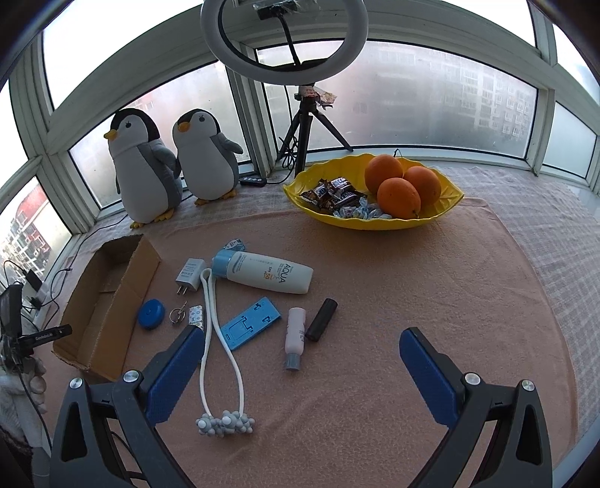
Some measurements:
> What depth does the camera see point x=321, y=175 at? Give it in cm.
Around 41.8 cm.
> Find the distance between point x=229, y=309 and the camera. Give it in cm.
Around 29.5 cm.
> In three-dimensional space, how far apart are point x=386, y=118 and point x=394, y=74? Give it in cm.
Roughly 12.0 cm.
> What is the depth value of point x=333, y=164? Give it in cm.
About 42.1 cm from the camera.
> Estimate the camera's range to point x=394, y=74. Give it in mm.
369 mm.
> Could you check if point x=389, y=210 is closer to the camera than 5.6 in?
No.
